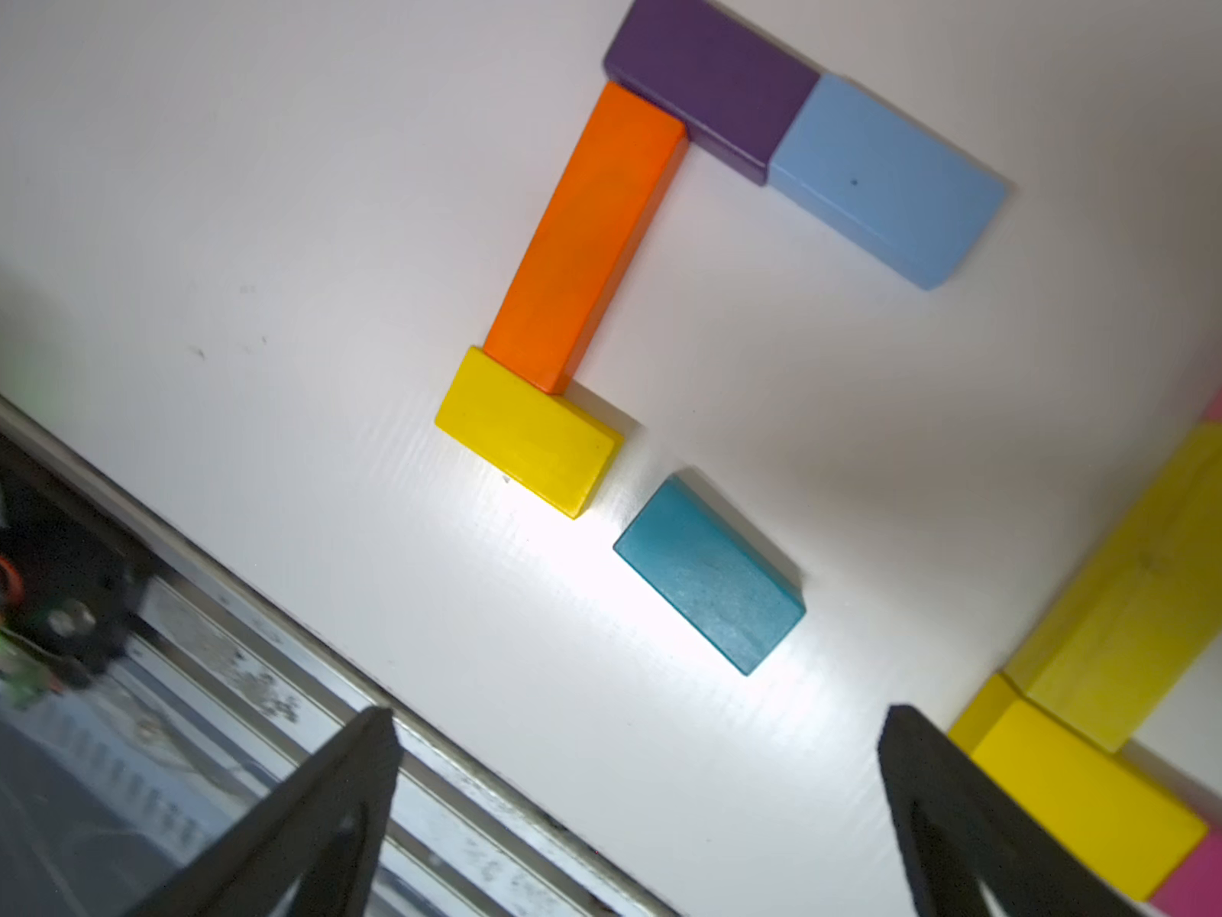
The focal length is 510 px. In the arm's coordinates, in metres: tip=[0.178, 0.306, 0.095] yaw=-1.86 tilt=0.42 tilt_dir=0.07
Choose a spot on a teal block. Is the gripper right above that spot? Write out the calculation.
Teal block: pixel (709, 575)
Spot straight below the gripper: (666, 601)
Gap right in the image ≈ 0.014 m
Gap up in the image ≈ 0.008 m
Image right, in the arm's axes = (cos(yaw), sin(yaw)) = (cos(-1.86), sin(-1.86)) = (-0.285, -0.958)
Image up, in the arm's axes = (-sin(yaw), cos(yaw)) = (0.958, -0.285)
Move = gap right * image right + gap up * image up = 0.014 * (-0.285, -0.958) + 0.008 * (0.958, -0.285) = (0.004, -0.016) m
New position = tip + move = (0.178, 0.306) + (0.004, -0.016) = (0.182, 0.290) m
Distance to move = sqrt(0.004^2 + (-0.016)^2) = 0.016 m
Lined up (within 0.02 m)? 0.016 < 0.02, so yes
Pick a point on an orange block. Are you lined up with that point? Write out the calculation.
Orange block: pixel (584, 238)
Spot straight below the gripper: (666, 601)
Gap right in the image ≈ -0.028 m
Gap up in the image ≈ 0.111 m
Image right, in the arm's axes = (cos(yaw), sin(yaw)) = (cos(-1.86), sin(-1.86)) = (-0.285, -0.958)
Image up, in the arm's axes = (-sin(yaw), cos(yaw)) = (0.958, -0.285)
Move = gap right * image right + gap up * image up = -0.028 * (-0.285, -0.958) + 0.111 * (0.958, -0.285) = (0.114, -0.005) m
New position = tip + move = (0.178, 0.306) + (0.114, -0.005) = (0.292, 0.301) m
Distance to move = sqrt(0.114^2 + (-0.005)^2) = 0.114 m
Lined up (within 0.02 m)? 0.114 >= 0.02, so no
